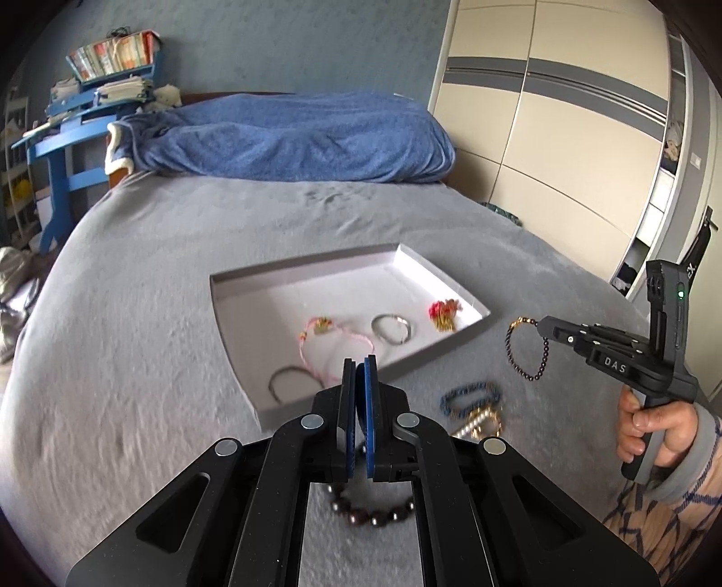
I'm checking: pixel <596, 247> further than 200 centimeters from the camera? no
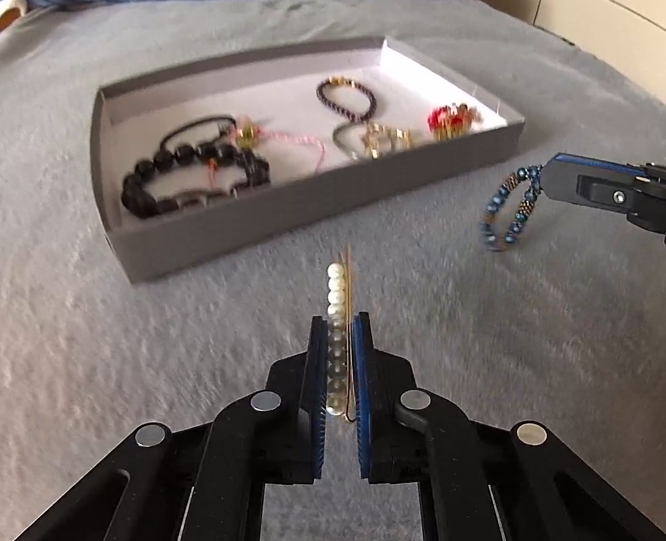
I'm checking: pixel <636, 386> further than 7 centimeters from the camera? yes
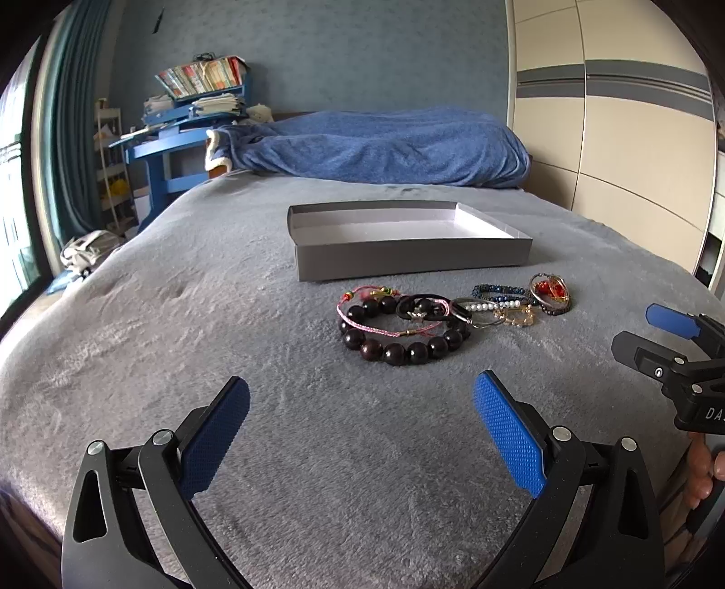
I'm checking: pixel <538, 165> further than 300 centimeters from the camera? no
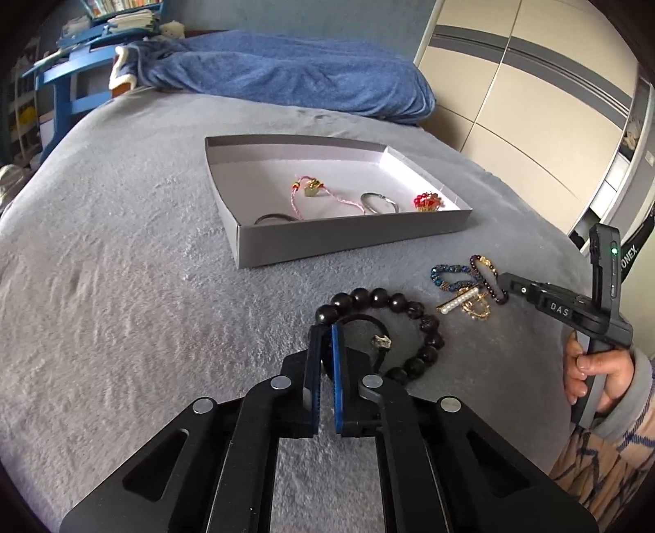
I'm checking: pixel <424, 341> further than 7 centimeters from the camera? yes
